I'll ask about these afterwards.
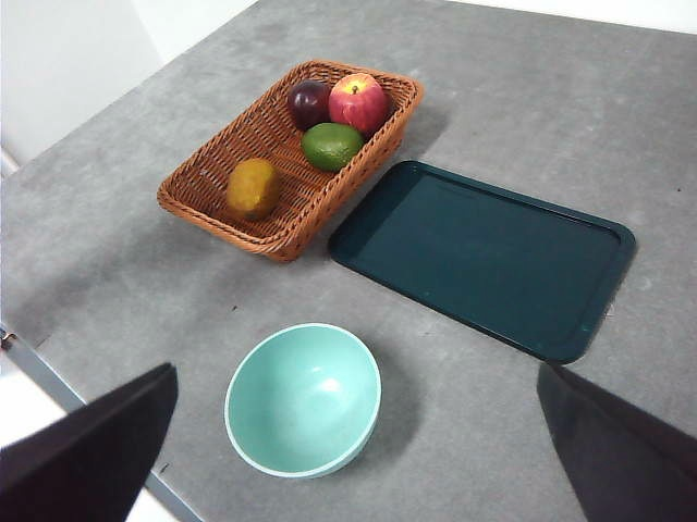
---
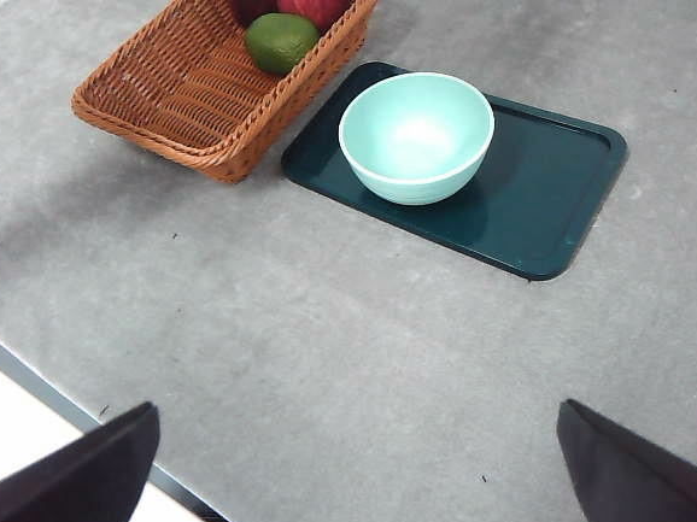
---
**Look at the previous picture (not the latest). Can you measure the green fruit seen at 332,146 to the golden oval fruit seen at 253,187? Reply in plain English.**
Just about 0.098 m.

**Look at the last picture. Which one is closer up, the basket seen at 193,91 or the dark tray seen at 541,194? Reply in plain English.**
The dark tray, it seems.

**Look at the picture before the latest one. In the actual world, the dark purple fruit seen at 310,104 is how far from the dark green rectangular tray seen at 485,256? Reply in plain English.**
0.278 m

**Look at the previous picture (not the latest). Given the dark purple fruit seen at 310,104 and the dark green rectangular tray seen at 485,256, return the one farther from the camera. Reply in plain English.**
The dark purple fruit is further away.

